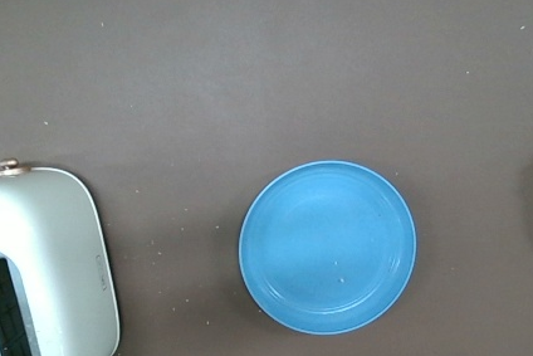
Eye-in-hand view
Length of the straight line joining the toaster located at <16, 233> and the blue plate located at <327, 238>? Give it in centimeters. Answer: 31.8
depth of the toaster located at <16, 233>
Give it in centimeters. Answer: 38.4
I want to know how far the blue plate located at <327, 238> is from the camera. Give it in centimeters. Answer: 55.4
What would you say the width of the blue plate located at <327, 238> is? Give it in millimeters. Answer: 199
